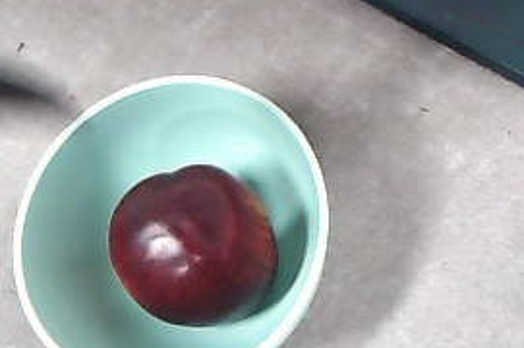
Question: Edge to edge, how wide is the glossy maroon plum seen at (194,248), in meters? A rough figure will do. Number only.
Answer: 0.06

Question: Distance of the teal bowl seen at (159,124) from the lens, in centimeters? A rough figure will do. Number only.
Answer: 35

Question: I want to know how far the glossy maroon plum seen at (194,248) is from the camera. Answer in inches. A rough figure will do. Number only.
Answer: 12

